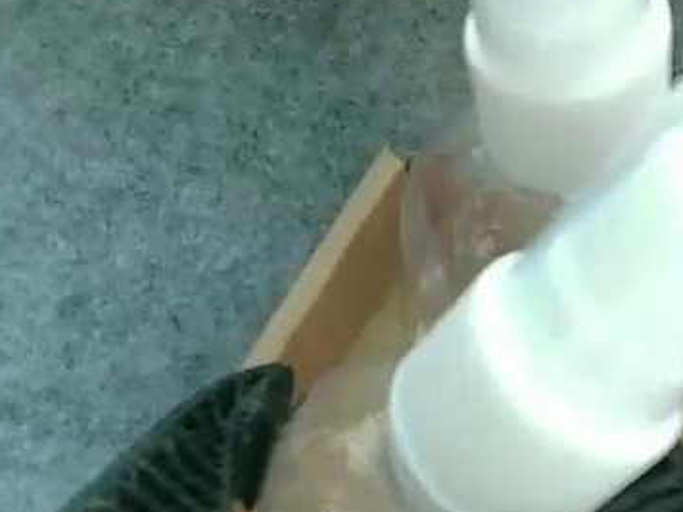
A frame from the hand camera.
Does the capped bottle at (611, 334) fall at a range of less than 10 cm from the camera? Yes.
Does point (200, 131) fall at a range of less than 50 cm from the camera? Yes.
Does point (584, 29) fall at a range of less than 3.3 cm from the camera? No.
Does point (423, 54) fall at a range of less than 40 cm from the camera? Yes.
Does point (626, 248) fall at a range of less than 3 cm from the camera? No.
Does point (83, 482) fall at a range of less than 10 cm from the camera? No.
